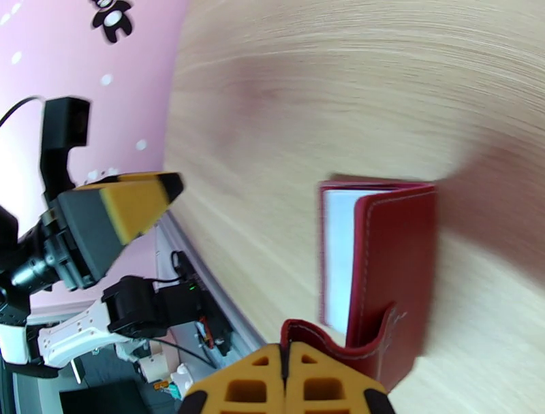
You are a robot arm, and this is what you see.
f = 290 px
(1) The point at 296,191 closer than 40 cm to the lens? Return a boolean.
Solution: true
(2) Estimate the distance between the camera and the point at 360,104. I need it in centimetres. Roughly is fine. Just the number.
Solution: 16
(3) Depth estimate for the point at 63,158, please. I need it in centimetres. Roughly is fine. Just the number.
Solution: 18
(4) From the camera's point of view, is the point at 55,260 more than 6 cm away? Return a boolean.
Solution: true
